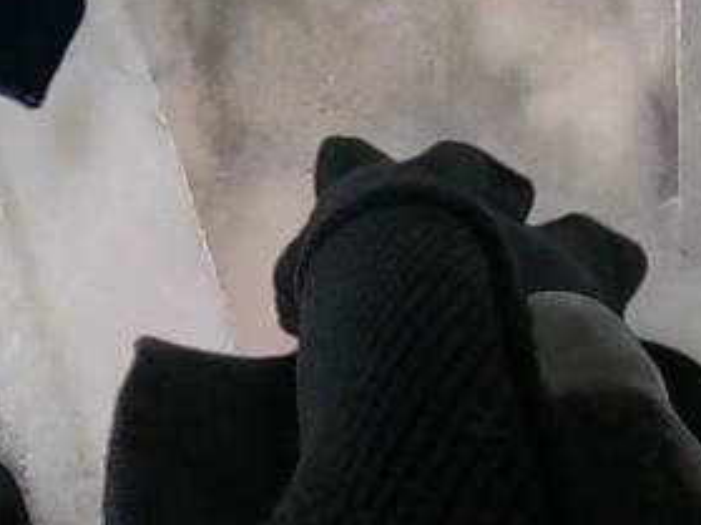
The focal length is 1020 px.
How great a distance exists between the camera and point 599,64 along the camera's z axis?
63.9 cm

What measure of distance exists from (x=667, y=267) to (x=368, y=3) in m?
0.247

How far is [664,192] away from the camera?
2.057 feet

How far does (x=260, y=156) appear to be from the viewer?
65.1 centimetres

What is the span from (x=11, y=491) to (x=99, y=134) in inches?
9.29

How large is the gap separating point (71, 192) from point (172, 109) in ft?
0.277

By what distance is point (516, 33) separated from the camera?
0.644 meters

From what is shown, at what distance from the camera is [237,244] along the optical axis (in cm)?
64.6

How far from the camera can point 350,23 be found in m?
0.655

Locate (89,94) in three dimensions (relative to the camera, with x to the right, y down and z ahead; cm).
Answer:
(-17.0, -10.9, 66.6)

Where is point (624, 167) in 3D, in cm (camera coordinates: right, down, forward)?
(16.7, -5.7, 63.0)

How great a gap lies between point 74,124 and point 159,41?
0.077 meters

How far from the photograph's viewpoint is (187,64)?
663 millimetres

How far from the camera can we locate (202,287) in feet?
2.116

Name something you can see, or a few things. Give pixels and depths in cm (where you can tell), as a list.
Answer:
- bunched black cloth (368, 476)
- marble floor (393, 18): 65.2 cm
